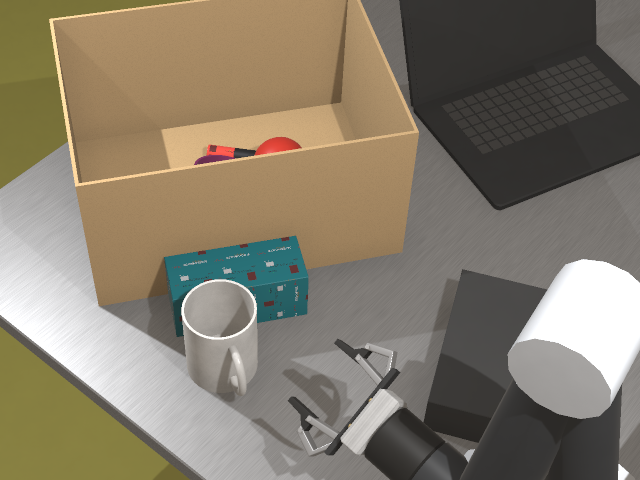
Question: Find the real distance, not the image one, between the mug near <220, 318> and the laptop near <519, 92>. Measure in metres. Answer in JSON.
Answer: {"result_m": 0.62}

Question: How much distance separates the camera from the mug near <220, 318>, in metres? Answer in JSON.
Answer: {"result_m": 1.34}

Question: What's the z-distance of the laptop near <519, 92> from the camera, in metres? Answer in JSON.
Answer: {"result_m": 1.66}

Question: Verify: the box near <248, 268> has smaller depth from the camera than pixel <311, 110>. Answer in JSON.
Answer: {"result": true}

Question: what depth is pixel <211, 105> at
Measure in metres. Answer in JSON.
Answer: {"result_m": 1.59}

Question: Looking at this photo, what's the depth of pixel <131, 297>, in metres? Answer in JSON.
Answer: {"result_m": 1.40}

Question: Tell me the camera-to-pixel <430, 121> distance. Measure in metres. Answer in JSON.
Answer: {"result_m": 1.62}

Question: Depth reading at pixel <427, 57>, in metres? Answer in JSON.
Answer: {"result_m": 1.61}

